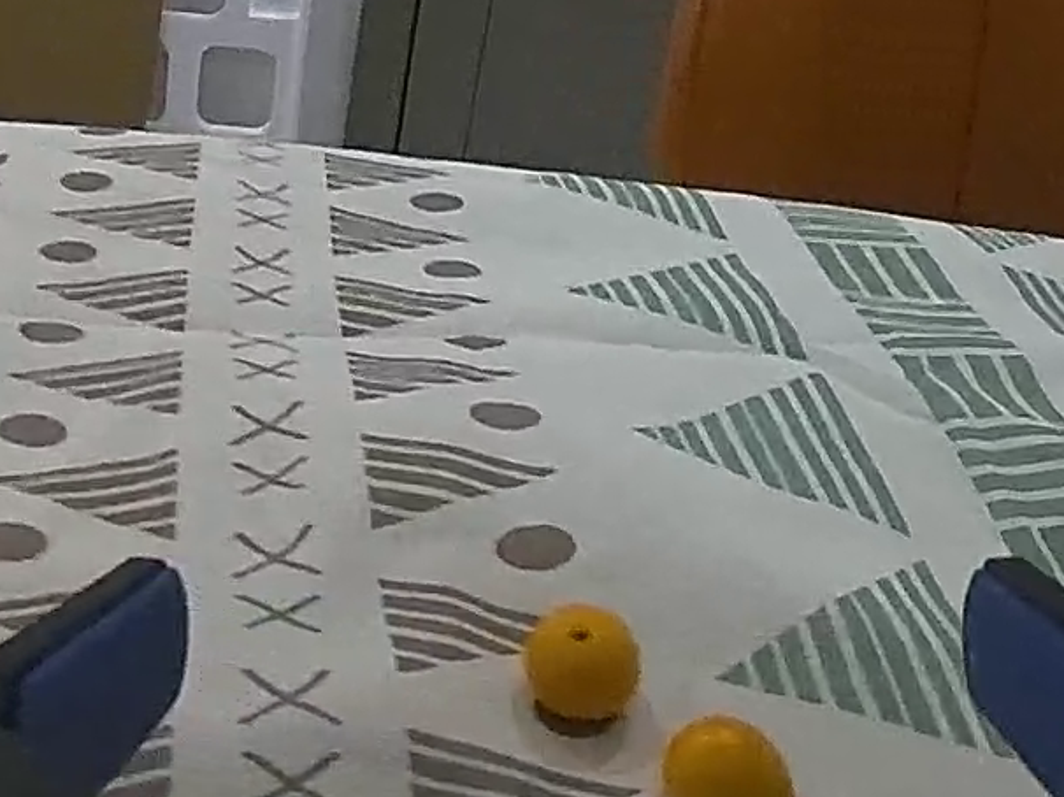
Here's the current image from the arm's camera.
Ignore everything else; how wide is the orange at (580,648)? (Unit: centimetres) 2.5 cm
